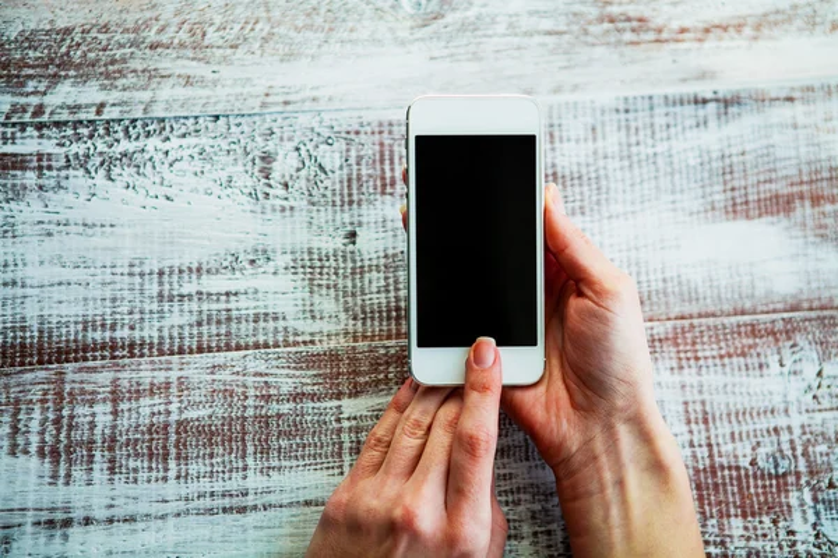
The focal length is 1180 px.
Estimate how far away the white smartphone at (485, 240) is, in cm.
49.7
